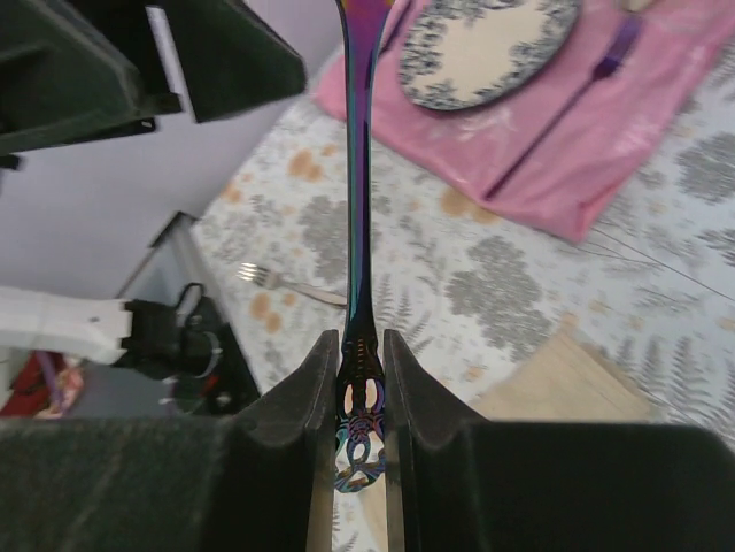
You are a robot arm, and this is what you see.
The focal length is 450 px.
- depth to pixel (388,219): 54 centimeters
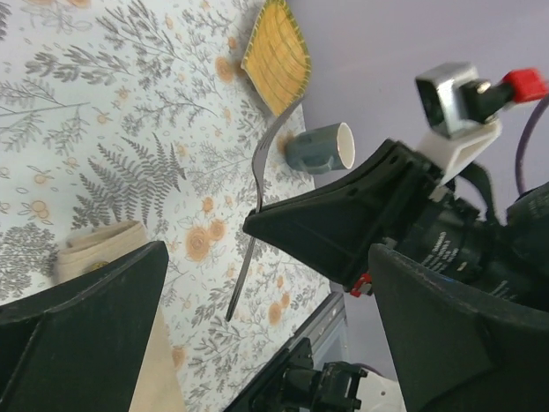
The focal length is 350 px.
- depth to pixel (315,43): 74 centimeters
